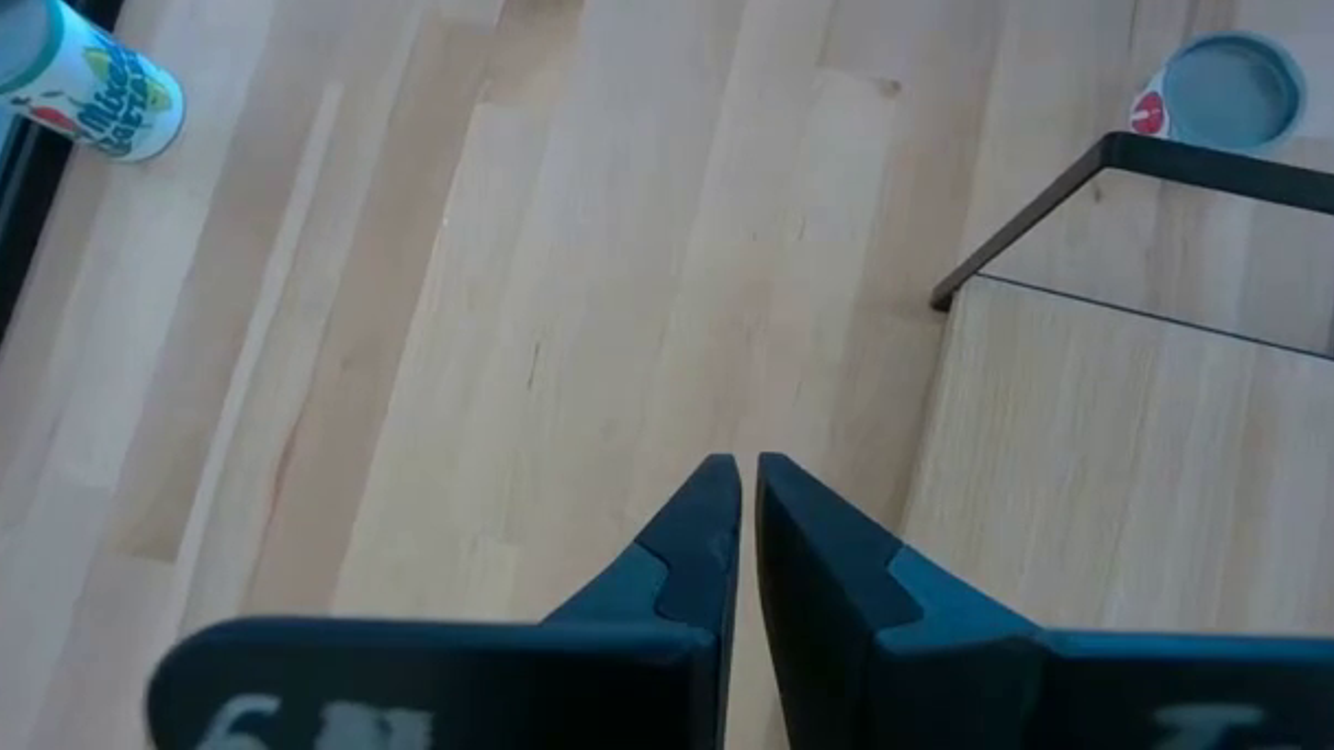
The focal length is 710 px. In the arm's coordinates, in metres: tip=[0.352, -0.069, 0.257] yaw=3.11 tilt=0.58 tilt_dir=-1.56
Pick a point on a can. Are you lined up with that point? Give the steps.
Can: pixel (51, 66)
Spot straight below the gripper: (712, 516)
Error right in the image ≈ -0.327 m
Error up in the image ≈ 0.217 m
Image right, in the arm's axes = (cos(yaw), sin(yaw)) = (cos(3.11), sin(3.11)) = (-1.000, 0.032)
Image up, in the arm's axes = (-sin(yaw), cos(yaw)) = (-0.032, -1.000)
Move = error right × image right + error up × image up = -0.327 × (-1.000, 0.032) + 0.217 × (-0.032, -1.000) = (0.320, -0.227) m
New position = tip + move = (0.352, -0.069) + (0.320, -0.227) = (0.672, -0.296) m
Distance to move = √(0.320² + (-0.227)²) = 0.392 m
Lined up (within 0.02 m)? 0.392 ≥ 0.02, so no
